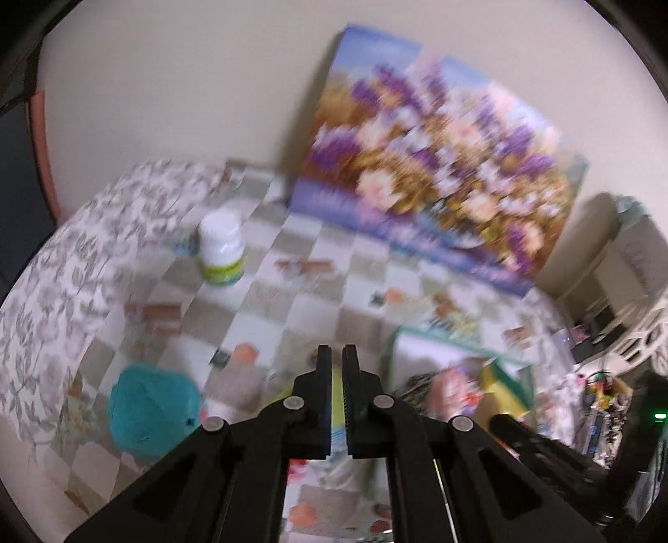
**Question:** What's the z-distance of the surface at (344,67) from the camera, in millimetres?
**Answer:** It's 326 millimetres away.

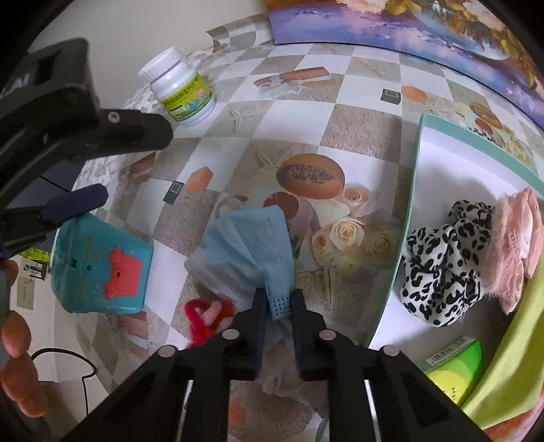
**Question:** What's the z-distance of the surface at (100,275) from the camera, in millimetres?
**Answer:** It's 117 millimetres away.

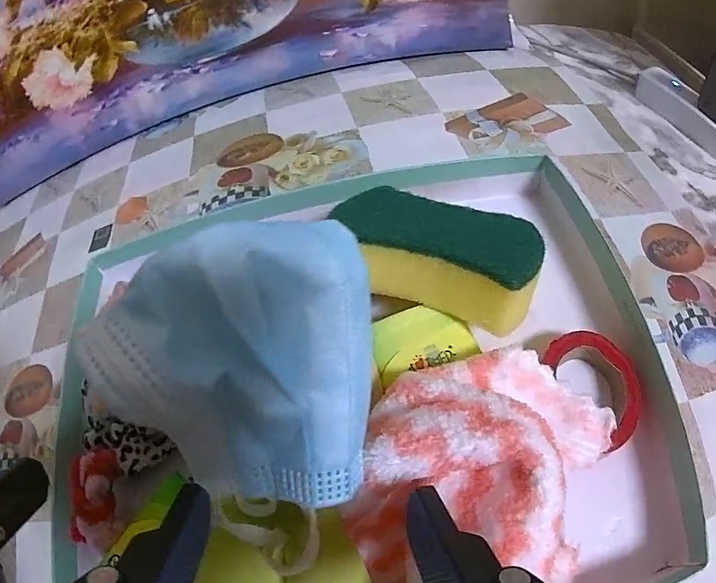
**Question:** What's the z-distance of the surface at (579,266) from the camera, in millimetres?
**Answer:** It's 223 millimetres away.

